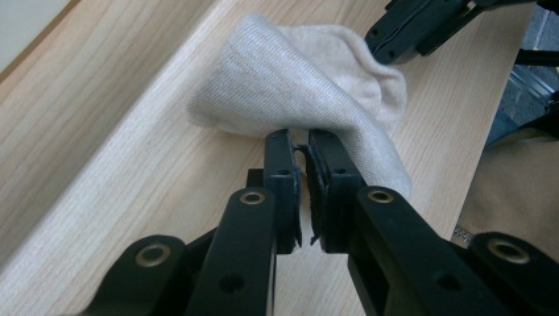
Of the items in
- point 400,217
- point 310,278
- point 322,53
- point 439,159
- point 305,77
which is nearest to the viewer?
point 400,217

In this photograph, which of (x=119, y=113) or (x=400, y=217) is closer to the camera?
(x=400, y=217)

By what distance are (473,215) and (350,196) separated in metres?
0.163

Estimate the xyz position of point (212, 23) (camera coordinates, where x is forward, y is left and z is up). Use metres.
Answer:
(0.138, 0.032, 0.065)

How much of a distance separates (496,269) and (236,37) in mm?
76

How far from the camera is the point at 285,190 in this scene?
63 millimetres

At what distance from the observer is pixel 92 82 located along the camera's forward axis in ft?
0.393

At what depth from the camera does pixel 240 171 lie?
0.130 metres

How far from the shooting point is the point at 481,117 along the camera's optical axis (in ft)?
0.566

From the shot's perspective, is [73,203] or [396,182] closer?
[396,182]

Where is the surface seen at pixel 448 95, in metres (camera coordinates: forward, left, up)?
(0.168, -0.100, 0.037)

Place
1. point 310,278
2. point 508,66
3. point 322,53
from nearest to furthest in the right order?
point 322,53 < point 310,278 < point 508,66

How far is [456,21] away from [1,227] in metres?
0.185

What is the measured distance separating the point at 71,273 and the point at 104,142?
2.02 inches

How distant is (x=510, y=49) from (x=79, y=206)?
26.1 centimetres

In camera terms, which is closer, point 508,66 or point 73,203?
point 73,203

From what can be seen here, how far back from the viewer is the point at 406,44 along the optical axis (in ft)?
0.380

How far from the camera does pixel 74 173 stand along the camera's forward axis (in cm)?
11.3

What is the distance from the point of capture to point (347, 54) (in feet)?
0.354

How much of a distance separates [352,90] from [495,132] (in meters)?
0.206

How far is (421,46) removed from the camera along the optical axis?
0.385ft

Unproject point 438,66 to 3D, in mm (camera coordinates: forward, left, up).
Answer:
(170, -95, 55)

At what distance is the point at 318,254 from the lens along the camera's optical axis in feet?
0.435
